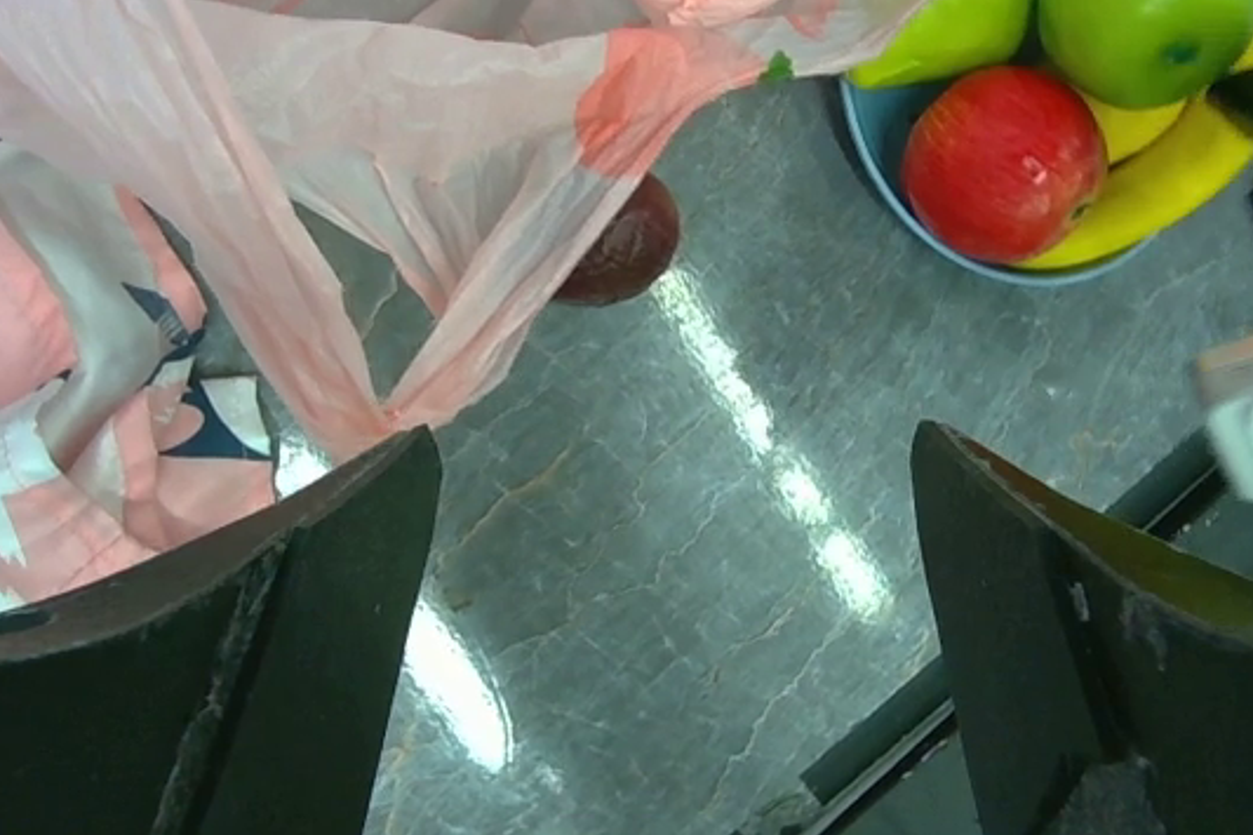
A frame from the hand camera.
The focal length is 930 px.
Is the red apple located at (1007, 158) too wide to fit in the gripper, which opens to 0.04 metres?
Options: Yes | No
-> Yes
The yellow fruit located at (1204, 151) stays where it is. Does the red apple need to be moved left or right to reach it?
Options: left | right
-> right
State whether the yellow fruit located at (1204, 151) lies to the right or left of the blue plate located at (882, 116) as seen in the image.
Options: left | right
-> right
